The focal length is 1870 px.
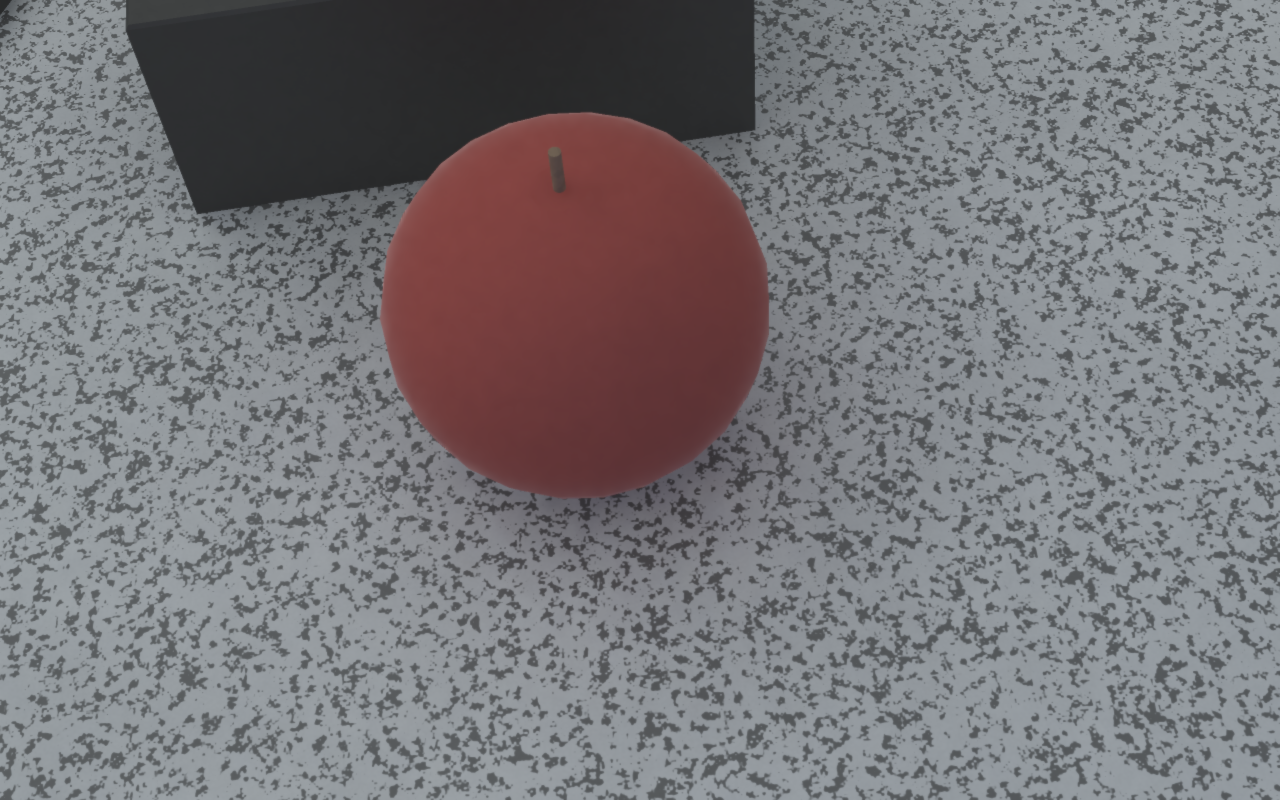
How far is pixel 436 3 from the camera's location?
41.1 centimetres

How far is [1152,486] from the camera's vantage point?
0.40m

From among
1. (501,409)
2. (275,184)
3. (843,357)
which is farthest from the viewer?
(275,184)

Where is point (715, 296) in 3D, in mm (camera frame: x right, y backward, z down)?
(14, -358, -20)

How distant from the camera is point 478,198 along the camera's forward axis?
1.177 ft

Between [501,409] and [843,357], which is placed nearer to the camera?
[501,409]

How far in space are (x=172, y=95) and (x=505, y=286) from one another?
118 millimetres

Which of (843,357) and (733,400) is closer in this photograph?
(733,400)

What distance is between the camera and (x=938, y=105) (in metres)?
0.46

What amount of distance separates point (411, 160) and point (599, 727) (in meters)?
0.15

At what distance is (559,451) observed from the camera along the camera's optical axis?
0.36m

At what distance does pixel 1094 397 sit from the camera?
411 millimetres

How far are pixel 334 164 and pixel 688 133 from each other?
86mm

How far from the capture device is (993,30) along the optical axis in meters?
0.48

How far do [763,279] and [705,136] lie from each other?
0.304 ft

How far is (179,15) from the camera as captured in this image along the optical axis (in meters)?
0.41

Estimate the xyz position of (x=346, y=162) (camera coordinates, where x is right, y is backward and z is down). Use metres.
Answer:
(-0.070, -0.448, -0.057)

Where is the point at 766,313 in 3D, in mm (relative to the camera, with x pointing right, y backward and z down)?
(26, -376, -17)

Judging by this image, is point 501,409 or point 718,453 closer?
point 501,409

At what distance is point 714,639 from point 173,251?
16.8 centimetres

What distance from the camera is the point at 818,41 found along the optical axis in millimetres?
477

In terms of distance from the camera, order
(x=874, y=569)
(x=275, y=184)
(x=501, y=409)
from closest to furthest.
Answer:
(x=501, y=409), (x=874, y=569), (x=275, y=184)

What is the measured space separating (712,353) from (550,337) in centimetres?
3.3
